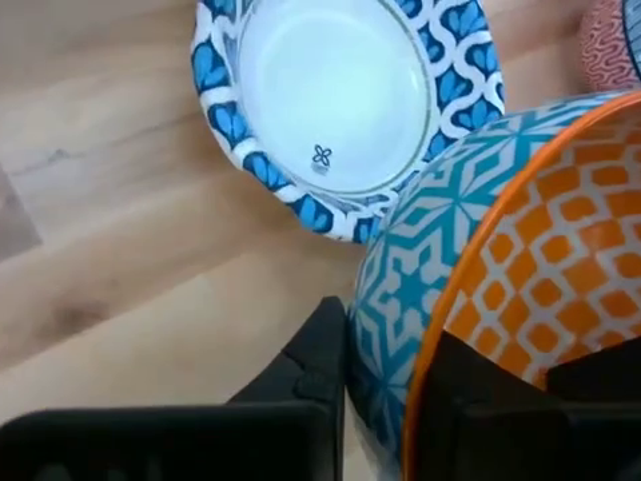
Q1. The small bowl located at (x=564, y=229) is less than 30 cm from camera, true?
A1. Yes

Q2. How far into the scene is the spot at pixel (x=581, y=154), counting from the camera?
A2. 12.4 cm

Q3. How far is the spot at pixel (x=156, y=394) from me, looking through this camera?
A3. 21.8 cm

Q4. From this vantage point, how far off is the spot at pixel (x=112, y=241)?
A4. 21.0 cm

